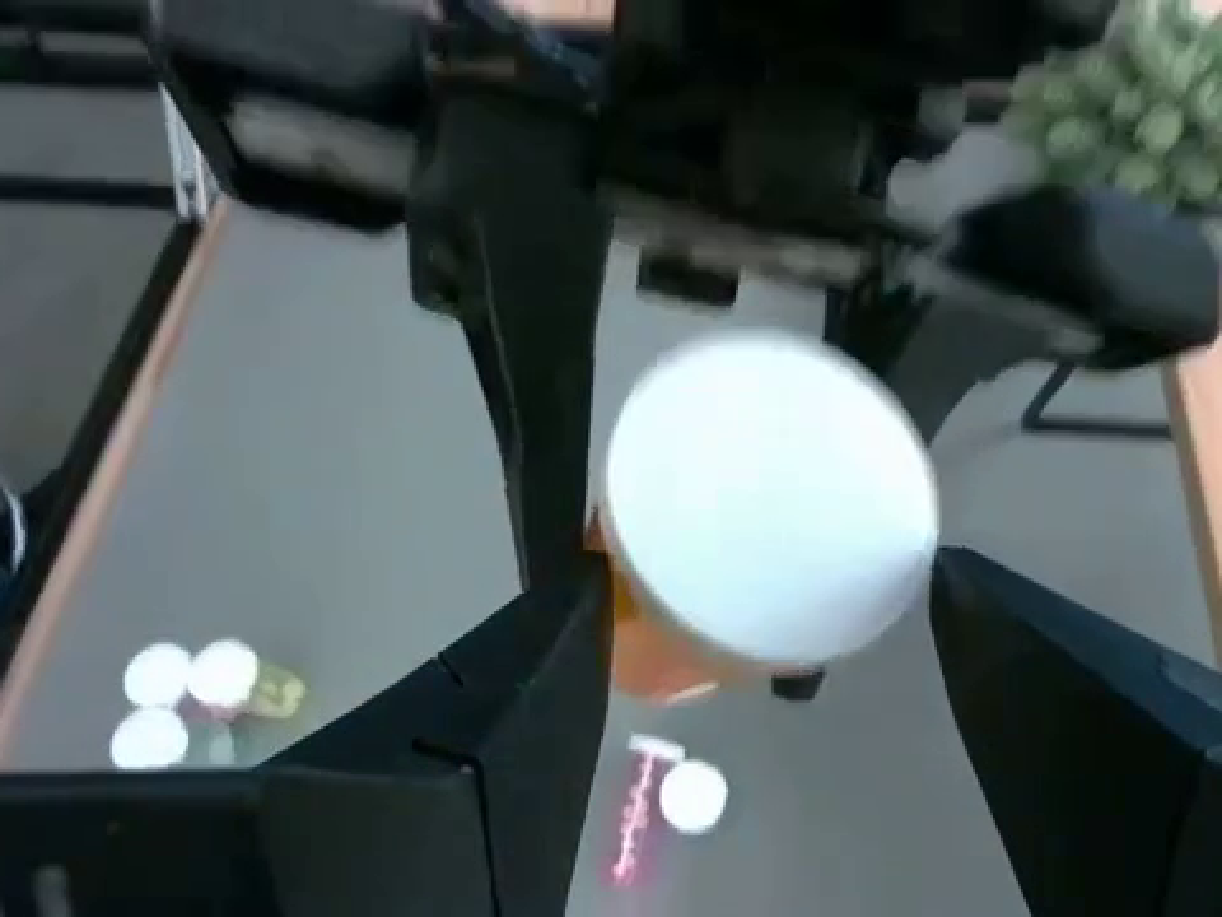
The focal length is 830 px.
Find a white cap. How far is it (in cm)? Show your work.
Location: (772, 487)
Endpoints: (629, 400), (921, 595)
Apparent size = √((921 − 629)² + (595 − 400)²) = 351 px
True size ≈ 4.5 cm
Distance = focal length × true size / apparent size = 830 × 4.5 / 351 = 10.6 cm
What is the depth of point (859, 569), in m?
0.105
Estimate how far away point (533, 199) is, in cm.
12.1
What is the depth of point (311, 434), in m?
0.469
